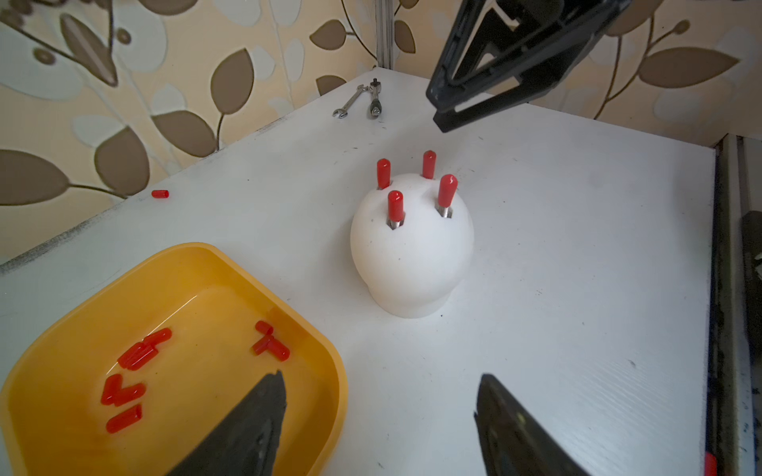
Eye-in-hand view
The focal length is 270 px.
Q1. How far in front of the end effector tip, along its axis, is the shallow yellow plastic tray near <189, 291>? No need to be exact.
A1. The shallow yellow plastic tray near <189, 291>: 17 centimetres.

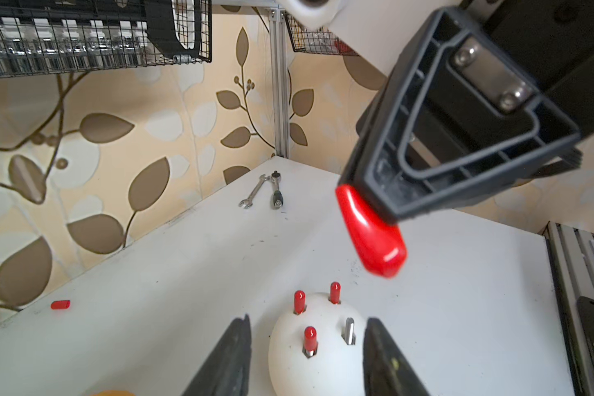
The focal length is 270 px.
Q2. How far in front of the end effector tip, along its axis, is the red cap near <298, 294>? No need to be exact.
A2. The red cap near <298, 294>: 14 centimetres.

